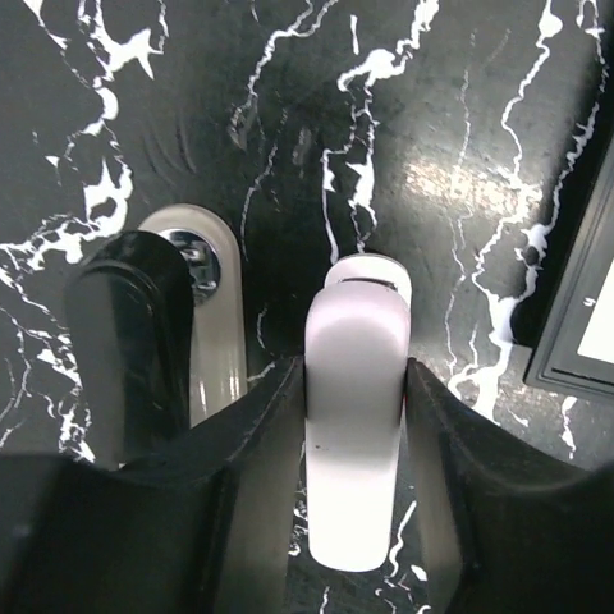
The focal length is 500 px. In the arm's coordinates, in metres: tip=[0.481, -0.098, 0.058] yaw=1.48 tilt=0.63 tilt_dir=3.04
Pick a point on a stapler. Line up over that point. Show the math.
Stapler: pixel (358, 314)
Where the gripper would land: (354, 372)
Gap right in the picture ≈ 0.001 m
Gap up in the picture ≈ 0.022 m
Picture right, in the arm's axes = (cos(yaw), sin(yaw)) = (cos(1.48), sin(1.48)) = (0.091, 0.996)
Picture up, in the arm's axes = (-sin(yaw), cos(yaw)) = (-0.996, 0.091)
Move = gap right · picture right + gap up · picture up = 0.001 · (0.091, 0.996) + 0.022 · (-0.996, 0.091) = (-0.022, 0.003) m
Goal = tip + move = (0.481, -0.098) + (-0.022, 0.003) = (0.459, -0.095) m
Distance to move = √((-0.022)² + 0.003²) = 0.022 m
Lined up before the move (within 0.02 m)? 0.022 ≥ 0.02, so no
